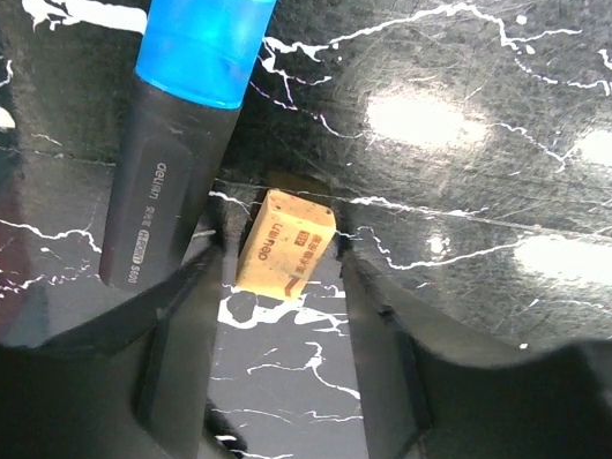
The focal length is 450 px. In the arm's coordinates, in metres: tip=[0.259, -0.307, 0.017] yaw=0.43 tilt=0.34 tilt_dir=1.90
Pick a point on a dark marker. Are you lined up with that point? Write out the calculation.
Dark marker: at (180, 138)
Where the gripper would land: (285, 258)
Error right in the image ≈ -0.027 m
Error up in the image ≈ 0.047 m
Image right, in the arm's axes = (cos(yaw), sin(yaw)) = (cos(0.43), sin(0.43)) = (0.909, 0.417)
Image up, in the arm's axes = (-sin(yaw), cos(yaw)) = (-0.417, 0.909)
Move = error right × image right + error up × image up = -0.027 × (0.909, 0.417) + 0.047 × (-0.417, 0.909) = (-0.044, 0.031) m
New position = tip + move = (0.259, -0.307) + (-0.044, 0.031) = (0.215, -0.276) m
Length of the move = √((-0.044)² + 0.031²) = 0.054 m
Lined up (within 0.02 m)? 0.054 ≥ 0.02, so no
